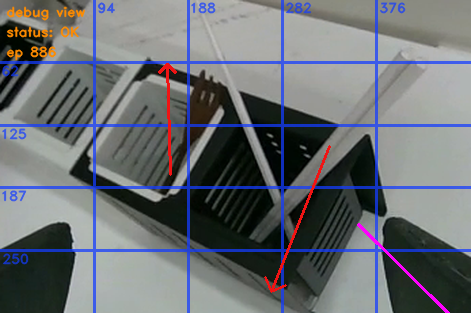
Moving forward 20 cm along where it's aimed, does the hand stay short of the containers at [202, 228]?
nope
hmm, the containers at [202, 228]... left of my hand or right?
left
